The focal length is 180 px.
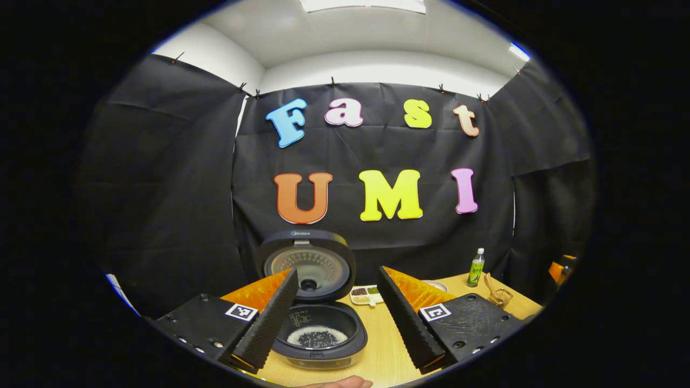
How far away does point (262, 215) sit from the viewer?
82.2 cm

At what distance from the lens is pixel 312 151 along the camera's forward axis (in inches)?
34.82

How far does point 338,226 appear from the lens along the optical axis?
858mm

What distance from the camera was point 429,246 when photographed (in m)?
0.831

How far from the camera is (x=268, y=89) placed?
88.7 centimetres

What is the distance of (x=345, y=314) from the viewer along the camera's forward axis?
32.1 centimetres

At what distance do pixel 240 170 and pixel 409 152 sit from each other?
948 mm

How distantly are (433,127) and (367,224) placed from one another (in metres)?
0.756

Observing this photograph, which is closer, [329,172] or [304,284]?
[304,284]

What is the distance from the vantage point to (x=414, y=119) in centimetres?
85.9

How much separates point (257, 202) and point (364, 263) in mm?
674

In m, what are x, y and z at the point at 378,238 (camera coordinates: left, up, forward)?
(-0.176, -0.249, 0.854)

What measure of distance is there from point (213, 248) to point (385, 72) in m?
1.621

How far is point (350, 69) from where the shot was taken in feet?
2.925

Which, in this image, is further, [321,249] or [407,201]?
[407,201]

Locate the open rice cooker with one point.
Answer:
(318, 336)

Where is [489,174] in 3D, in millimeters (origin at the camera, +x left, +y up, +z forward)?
(-898, 153, 772)
